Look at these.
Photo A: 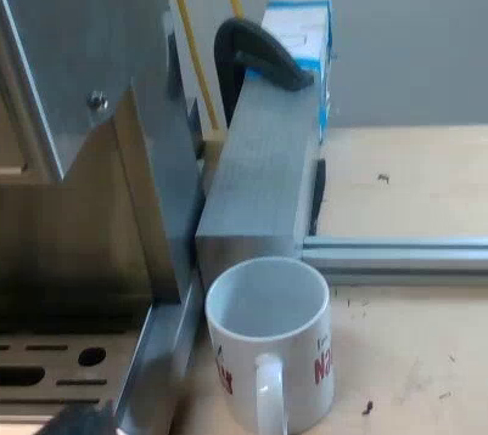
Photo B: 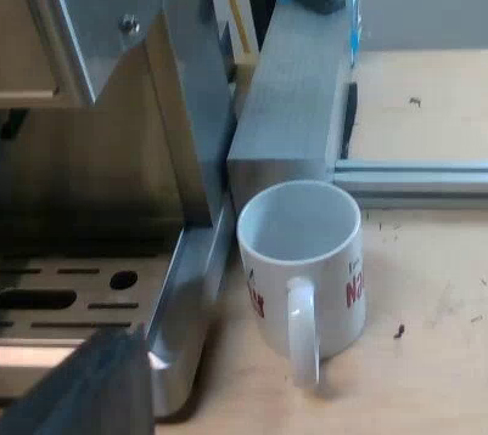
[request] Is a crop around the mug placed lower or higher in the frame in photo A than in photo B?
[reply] lower
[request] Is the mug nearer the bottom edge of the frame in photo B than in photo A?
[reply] no
